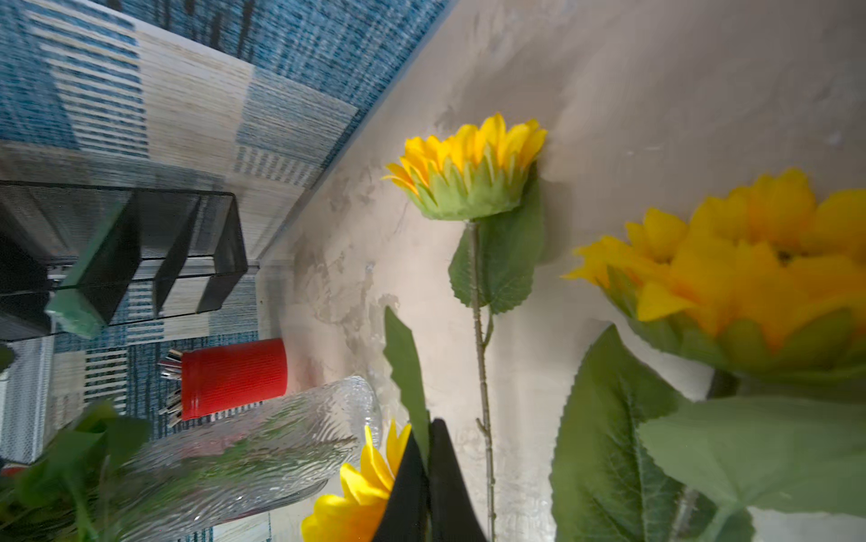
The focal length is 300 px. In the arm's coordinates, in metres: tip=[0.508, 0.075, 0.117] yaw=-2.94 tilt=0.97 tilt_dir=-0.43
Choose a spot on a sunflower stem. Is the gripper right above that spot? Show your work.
Sunflower stem: pixel (485, 426)
Spot straight below the gripper: (576, 378)
Offset right in the picture ≈ -0.059 m
Offset up in the picture ≈ -0.042 m
Picture right, in the arm's axes = (cos(yaw), sin(yaw)) = (cos(-2.94), sin(-2.94)) = (-0.980, -0.200)
Picture up, in the arm's axes = (-sin(yaw), cos(yaw)) = (0.200, -0.980)
Move = offset right * picture right + offset up * picture up = -0.059 * (-0.980, -0.200) + (-0.042) * (0.200, -0.980) = (0.049, 0.053) m
Target = tip + move = (0.508, 0.075) + (0.049, 0.053) = (0.557, 0.128) m
Distance to move = sqrt(0.049^2 + 0.053^2) = 0.072 m
Lined up (within 0.02 m)? 0.072 >= 0.02, so no
